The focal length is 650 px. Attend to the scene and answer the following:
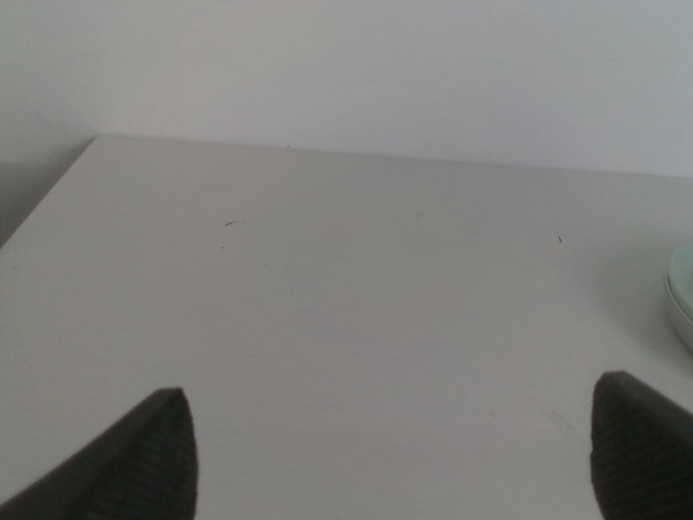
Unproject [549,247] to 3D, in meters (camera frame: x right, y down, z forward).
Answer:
(0.167, -0.010, 0.534)

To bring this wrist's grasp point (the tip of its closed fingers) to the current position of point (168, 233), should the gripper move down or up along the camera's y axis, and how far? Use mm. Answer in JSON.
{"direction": "up", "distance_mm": 51}

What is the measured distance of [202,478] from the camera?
0.30 metres

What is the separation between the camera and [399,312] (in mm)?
432

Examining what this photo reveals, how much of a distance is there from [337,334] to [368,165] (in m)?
0.28

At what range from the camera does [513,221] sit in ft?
1.87

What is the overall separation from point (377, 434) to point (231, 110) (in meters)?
0.40

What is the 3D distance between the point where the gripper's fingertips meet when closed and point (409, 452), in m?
0.22

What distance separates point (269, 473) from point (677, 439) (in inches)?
9.73

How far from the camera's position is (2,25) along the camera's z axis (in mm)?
598

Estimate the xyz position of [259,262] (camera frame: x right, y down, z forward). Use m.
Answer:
(-0.062, 0.002, 0.471)

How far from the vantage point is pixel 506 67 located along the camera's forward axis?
606mm

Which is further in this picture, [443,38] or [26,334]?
[443,38]

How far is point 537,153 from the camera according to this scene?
0.65 m

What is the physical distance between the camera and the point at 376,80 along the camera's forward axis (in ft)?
2.03

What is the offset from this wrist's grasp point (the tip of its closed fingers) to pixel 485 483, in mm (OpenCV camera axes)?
(58, 76, 194)

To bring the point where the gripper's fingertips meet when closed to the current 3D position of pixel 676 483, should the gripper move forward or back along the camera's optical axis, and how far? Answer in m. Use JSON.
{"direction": "back", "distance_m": 0.032}

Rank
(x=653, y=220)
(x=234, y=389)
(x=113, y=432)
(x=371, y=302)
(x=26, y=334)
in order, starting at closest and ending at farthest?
1. (x=113, y=432)
2. (x=234, y=389)
3. (x=26, y=334)
4. (x=371, y=302)
5. (x=653, y=220)

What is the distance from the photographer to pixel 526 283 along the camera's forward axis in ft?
1.57

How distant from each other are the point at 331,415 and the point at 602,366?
0.18m

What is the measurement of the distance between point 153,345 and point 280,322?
76 mm

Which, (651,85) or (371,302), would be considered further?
(651,85)

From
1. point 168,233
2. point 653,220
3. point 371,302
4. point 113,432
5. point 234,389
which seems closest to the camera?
point 113,432

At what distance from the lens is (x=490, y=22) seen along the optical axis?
58.7 centimetres

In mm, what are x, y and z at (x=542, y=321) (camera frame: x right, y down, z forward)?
(132, 42, 437)

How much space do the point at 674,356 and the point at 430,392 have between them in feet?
0.57
